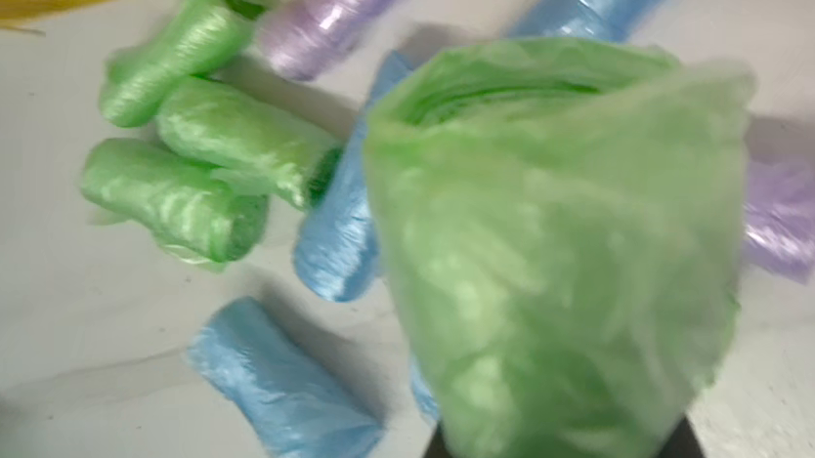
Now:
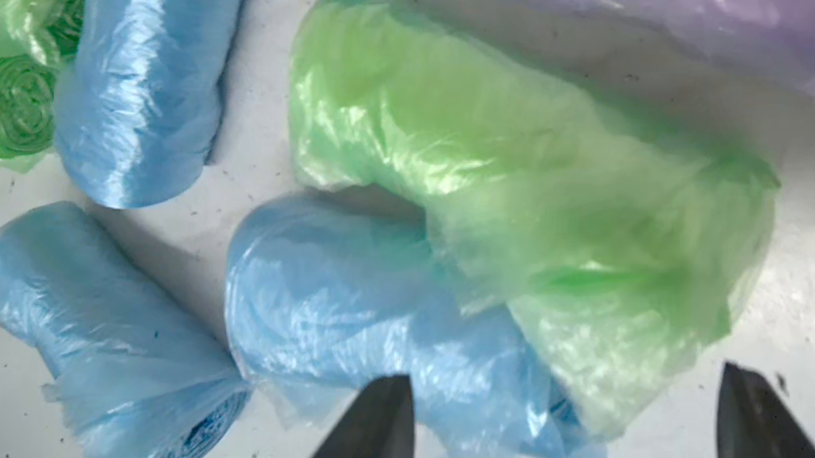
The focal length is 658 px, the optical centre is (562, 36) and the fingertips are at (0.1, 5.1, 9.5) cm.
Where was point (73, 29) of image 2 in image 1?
[320, 186]
